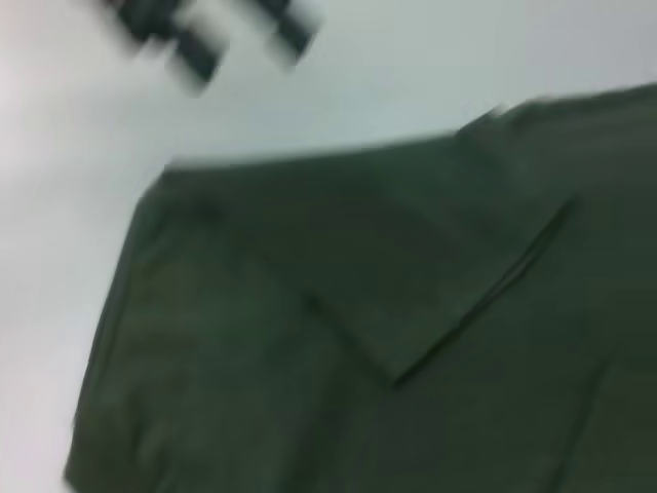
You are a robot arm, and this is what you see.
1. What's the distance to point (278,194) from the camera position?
399mm.
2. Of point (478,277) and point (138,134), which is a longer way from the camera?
Point (138,134).
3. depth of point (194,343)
335mm.
